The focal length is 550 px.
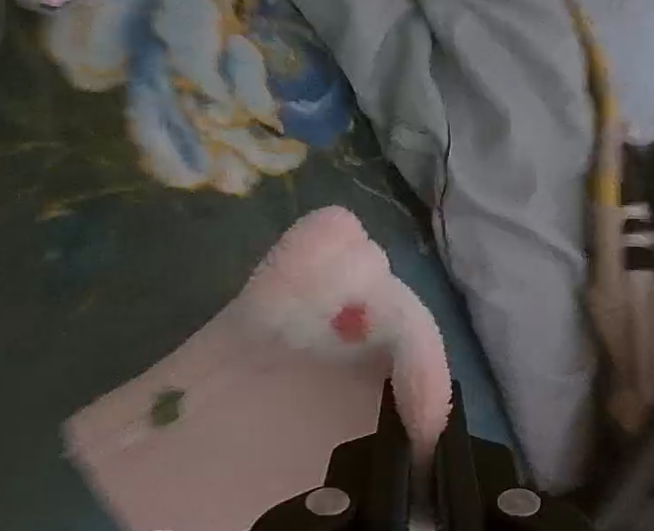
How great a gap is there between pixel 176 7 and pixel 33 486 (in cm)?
23.1

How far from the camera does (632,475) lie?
28.8 cm

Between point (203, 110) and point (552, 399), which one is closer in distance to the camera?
point (203, 110)

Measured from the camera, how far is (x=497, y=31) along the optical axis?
0.894ft

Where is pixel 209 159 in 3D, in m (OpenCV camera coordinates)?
(-0.057, -0.050, 0.256)

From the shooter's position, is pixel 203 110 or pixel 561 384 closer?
pixel 203 110

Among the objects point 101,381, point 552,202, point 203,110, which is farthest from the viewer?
point 552,202

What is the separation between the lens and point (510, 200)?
0.291m

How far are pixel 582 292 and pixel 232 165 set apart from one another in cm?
22.2

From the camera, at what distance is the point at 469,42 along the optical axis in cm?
27.3

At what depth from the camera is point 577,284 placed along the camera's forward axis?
31.3 centimetres

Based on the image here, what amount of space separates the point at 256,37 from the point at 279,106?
4.3 cm

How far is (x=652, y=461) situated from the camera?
28.1 cm

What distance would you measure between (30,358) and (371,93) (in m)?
0.220

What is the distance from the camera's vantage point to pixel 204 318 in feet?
0.781

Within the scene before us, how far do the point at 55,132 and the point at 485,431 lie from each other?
309mm

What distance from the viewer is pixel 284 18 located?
300 millimetres

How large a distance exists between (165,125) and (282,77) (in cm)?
8.2

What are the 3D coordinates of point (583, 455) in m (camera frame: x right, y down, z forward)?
(0.169, 0.132, 0.325)

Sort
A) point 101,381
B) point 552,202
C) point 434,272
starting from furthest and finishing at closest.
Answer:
point 434,272
point 552,202
point 101,381

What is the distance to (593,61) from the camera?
11.79 inches

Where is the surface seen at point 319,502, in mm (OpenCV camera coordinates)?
(-2, 37, 79)

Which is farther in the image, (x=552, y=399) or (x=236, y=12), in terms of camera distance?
(x=552, y=399)
